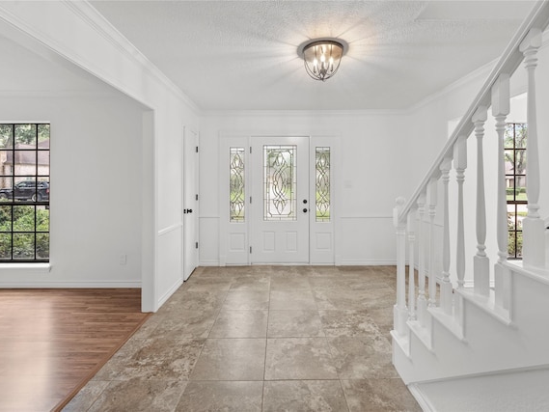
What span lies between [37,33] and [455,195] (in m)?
4.32

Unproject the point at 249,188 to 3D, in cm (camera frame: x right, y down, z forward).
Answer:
(-40, -28, 510)

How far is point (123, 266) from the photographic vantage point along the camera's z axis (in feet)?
13.7

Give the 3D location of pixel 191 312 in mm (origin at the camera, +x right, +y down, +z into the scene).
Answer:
(-852, 1093, 3300)

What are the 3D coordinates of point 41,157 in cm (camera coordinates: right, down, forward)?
(-303, -63, 423)

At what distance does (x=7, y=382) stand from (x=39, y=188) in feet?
9.30

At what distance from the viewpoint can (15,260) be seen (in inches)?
167

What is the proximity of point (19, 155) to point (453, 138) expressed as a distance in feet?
16.4

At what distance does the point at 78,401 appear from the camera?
76.2 inches

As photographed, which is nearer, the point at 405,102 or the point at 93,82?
the point at 93,82

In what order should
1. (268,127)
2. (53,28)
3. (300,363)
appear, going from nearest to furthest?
(53,28), (300,363), (268,127)

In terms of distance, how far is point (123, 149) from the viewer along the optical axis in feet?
13.5

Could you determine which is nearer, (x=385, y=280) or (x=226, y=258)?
(x=385, y=280)

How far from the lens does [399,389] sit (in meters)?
2.00

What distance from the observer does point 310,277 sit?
14.8 ft

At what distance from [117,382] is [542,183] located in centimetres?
345

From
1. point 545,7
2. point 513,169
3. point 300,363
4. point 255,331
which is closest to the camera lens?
point 545,7

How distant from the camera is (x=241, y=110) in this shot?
503 cm

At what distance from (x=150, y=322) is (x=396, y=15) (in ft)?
10.9

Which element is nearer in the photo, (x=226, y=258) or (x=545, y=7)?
(x=545, y=7)

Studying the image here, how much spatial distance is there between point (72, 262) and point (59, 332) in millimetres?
1486

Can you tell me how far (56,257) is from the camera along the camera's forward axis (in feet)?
13.6

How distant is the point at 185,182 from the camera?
4397 mm
